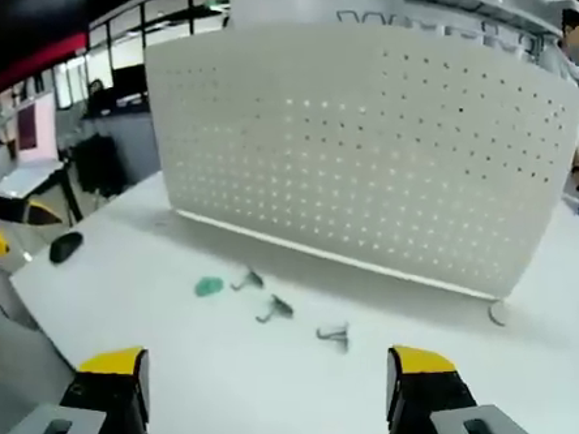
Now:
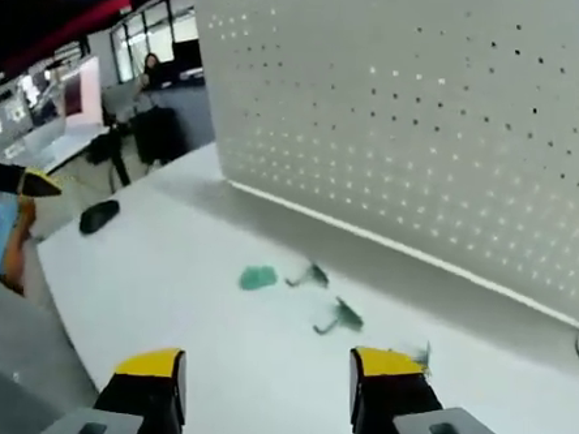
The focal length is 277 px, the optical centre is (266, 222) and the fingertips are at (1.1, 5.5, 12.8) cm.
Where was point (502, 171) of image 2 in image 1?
[414, 174]
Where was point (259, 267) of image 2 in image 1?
[209, 278]
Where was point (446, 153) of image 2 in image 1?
[366, 164]
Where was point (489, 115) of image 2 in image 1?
[402, 131]
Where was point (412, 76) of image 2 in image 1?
[337, 106]
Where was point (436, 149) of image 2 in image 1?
[357, 162]
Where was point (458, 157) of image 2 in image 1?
[376, 166]
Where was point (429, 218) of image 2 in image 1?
[355, 218]
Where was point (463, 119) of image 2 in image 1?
[379, 137]
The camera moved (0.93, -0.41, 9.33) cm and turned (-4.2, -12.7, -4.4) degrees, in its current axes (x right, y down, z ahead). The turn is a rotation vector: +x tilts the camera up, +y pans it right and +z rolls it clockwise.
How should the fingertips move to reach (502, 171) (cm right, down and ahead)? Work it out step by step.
Same point in image 1: (414, 174)
Lens distortion: too large to triangulate
Depth ≈ 20.5 cm
Right of the camera ≈ 24.4 cm
Down from the camera ≈ -5.3 cm
Offset = (right, down, depth) - fingertips = (24.4, -5.3, 20.5) - (1.1, 5.5, 12.8) = (23.3, -10.8, 7.7) cm
Would the fingertips close on that exact spot? no
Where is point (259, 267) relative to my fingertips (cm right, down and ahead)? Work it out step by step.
Same point in image 1: (209, 278)
Lens distortion: too large to triangulate
Depth ≈ 34.8 cm
Right of the camera = (x - centre x) * depth / focal length = (259 - 266) * 34.8 / 277 = -0.9 cm
Down from the camera = (y - centre y) * depth / focal length = (267 - 222) * 34.8 / 277 = 5.7 cm
Offset = (right, down, depth) - fingertips = (-0.9, 5.7, 34.8) - (1.1, 5.5, 12.8) = (-2.0, 0.2, 22.0) cm
Would the fingertips close on that exact spot? no
